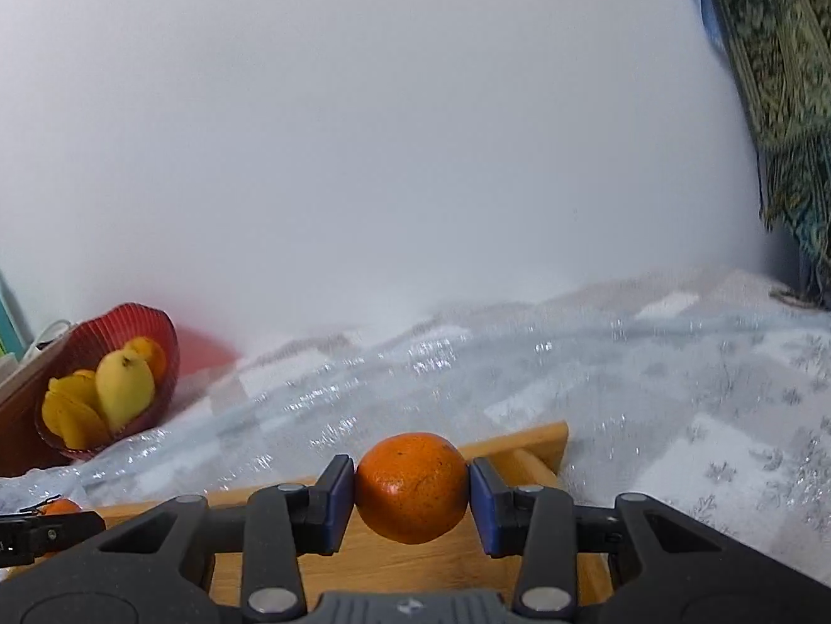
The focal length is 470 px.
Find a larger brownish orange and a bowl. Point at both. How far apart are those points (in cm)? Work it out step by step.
Larger brownish orange: at (411, 483), depth ~ 12.1 cm
Bowl: at (94, 339), depth ~ 52.6 cm
Gap in the image plane ~ 43.3 cm
Depth gap = 52.6 - 12.1 = 40.5 cm
Distance = sqrt(gap in the image plane**2 + depth gap**2) = sqrt(43.3**2 + 40.5**2) = 59.3 cm
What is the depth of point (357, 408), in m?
0.356
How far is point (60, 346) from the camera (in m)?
0.520
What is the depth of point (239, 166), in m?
0.481
